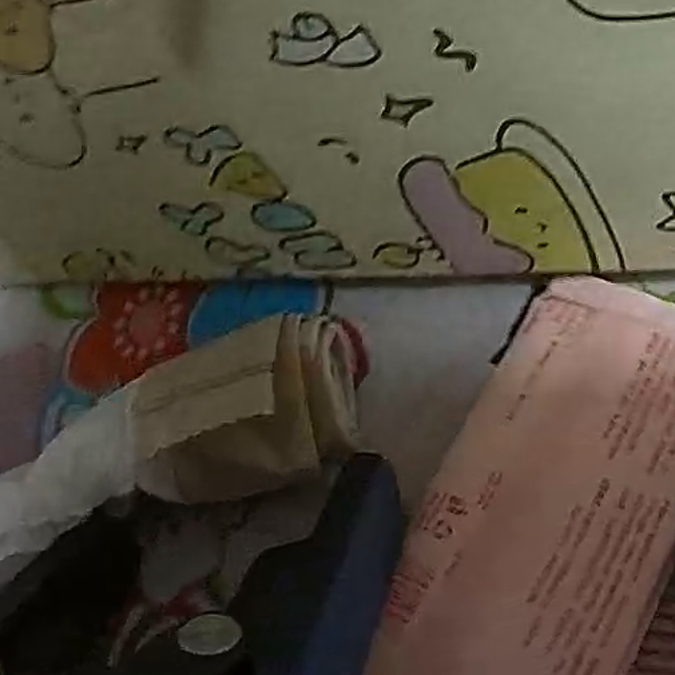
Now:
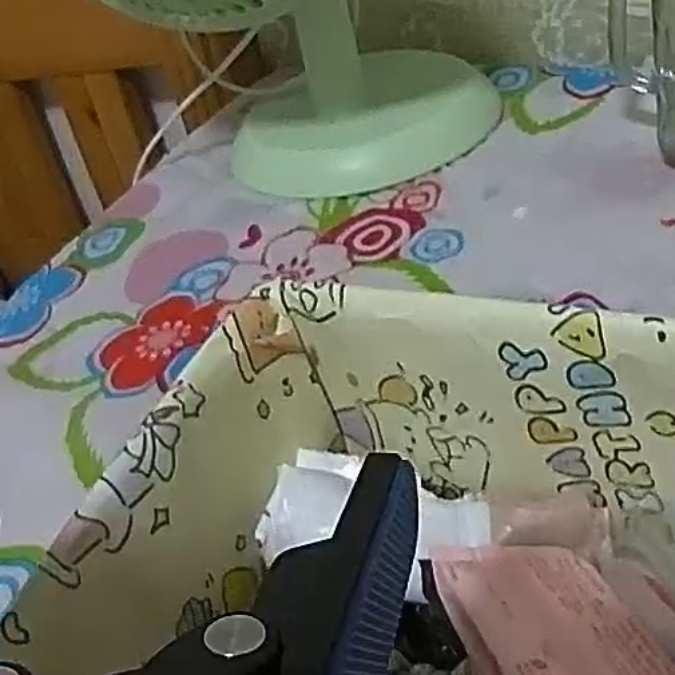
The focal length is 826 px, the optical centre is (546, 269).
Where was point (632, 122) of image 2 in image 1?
out of view
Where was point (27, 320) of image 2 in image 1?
out of view
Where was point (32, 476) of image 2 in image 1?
out of view
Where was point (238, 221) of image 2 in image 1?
out of view
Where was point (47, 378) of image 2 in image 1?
out of view
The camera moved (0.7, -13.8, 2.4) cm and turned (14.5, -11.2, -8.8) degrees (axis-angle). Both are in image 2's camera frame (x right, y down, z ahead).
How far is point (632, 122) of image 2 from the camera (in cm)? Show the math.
In image 1: out of view, so can't triangulate
Depth: about 48.2 cm
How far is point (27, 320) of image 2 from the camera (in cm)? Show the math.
In image 1: out of view, so can't triangulate
Depth: about 38.2 cm
